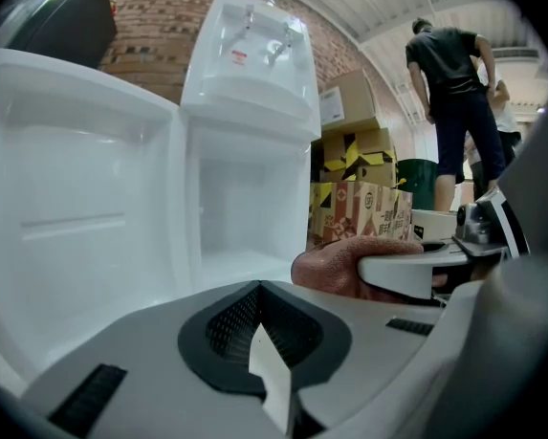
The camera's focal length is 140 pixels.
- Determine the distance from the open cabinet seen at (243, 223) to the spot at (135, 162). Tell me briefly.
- approx 33.8 cm
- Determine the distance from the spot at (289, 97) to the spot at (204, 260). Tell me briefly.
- approx 43.4 cm
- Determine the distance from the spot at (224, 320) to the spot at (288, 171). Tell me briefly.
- approx 35.9 cm
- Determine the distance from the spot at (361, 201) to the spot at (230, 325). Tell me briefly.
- approx 41.7 cm
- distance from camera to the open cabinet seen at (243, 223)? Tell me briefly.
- Around 45.2 cm.
